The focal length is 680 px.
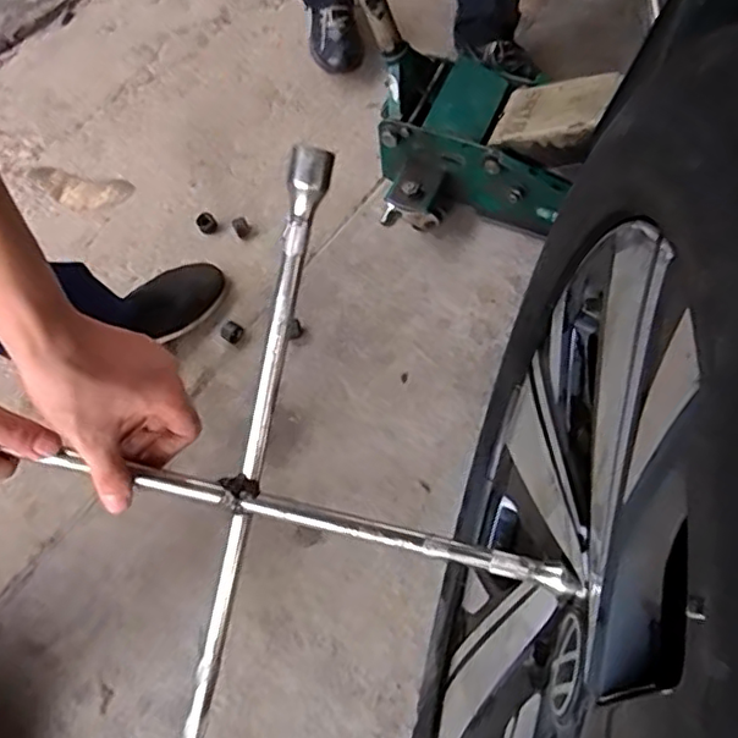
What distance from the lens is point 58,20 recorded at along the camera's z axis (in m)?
1.342

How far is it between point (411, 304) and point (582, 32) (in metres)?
0.717

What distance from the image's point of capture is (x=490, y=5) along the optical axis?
108.1 centimetres

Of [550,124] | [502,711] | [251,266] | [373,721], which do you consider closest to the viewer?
[502,711]

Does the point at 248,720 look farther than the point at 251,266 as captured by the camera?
No

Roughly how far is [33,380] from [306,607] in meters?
0.510

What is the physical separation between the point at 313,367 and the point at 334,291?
4.96 inches

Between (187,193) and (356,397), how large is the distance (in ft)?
1.525

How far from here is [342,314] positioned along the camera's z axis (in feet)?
3.320

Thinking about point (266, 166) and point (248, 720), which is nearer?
point (248, 720)

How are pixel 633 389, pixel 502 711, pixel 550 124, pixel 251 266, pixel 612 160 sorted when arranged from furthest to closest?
pixel 251 266, pixel 550 124, pixel 502 711, pixel 612 160, pixel 633 389

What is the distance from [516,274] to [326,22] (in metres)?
0.572

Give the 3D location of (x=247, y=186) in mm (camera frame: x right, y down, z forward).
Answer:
(-199, -302, 1119)

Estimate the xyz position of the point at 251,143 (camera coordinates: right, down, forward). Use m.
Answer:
(-0.203, -0.391, 1.169)

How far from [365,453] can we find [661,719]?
682 millimetres

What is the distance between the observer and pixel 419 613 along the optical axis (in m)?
0.827

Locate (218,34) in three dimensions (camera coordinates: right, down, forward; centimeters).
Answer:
(-28.9, -64.4, 129.1)

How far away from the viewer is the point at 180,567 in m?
0.858

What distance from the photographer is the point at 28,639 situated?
0.850 meters

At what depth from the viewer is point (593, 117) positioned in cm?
86.5

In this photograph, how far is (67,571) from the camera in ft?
2.937

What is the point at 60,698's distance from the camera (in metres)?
0.817

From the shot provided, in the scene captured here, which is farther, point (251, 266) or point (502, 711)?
point (251, 266)
